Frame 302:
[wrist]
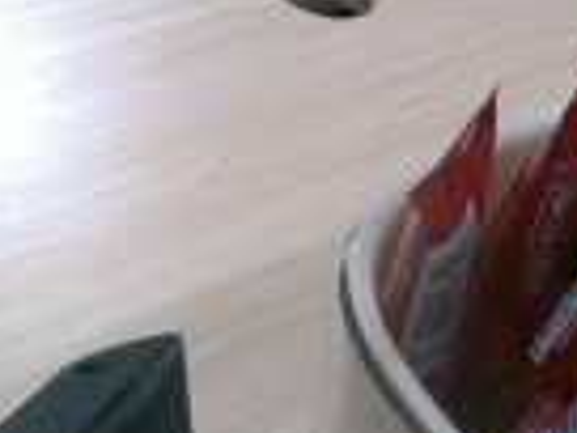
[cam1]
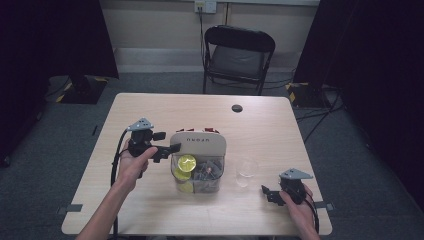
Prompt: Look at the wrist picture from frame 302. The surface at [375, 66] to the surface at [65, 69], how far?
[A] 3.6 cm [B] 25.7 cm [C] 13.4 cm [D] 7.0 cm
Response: [C] 13.4 cm

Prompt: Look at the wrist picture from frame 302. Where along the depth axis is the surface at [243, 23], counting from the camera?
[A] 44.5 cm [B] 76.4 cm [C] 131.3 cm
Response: [A] 44.5 cm

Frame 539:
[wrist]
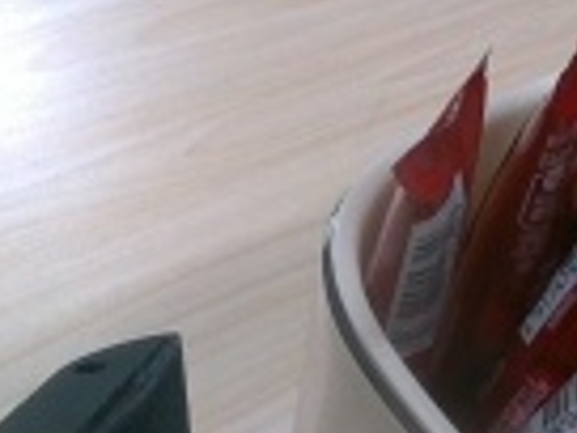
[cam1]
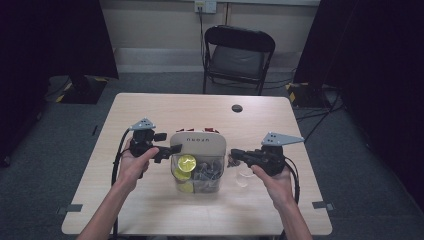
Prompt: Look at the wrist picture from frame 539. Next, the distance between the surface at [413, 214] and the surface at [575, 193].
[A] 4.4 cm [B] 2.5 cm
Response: [A] 4.4 cm

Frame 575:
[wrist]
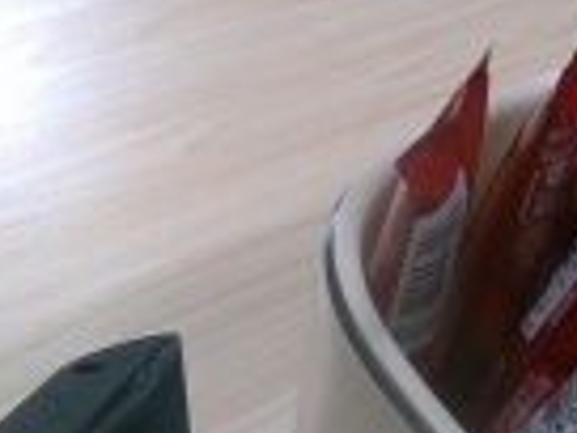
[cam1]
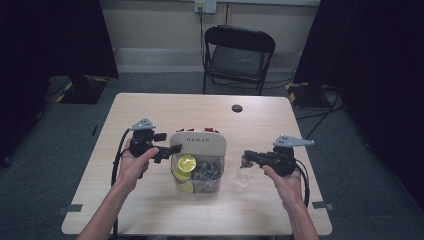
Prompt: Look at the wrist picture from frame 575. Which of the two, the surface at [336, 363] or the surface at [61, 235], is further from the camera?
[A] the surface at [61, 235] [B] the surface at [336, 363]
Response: [A] the surface at [61, 235]

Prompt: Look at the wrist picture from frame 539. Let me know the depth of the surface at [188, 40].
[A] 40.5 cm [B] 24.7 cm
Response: [A] 40.5 cm

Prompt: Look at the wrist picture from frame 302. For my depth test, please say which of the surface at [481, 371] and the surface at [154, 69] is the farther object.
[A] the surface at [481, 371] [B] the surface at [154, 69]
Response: [B] the surface at [154, 69]

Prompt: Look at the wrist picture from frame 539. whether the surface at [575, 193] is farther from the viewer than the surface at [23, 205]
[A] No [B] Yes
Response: [A] No

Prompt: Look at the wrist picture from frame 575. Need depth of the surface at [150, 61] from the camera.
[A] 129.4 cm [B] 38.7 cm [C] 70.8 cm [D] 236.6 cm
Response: [B] 38.7 cm

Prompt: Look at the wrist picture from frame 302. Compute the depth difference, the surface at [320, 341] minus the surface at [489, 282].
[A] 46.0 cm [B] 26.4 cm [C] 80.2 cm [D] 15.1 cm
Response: [D] 15.1 cm

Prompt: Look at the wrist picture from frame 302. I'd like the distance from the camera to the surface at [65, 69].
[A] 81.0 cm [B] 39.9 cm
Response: [B] 39.9 cm

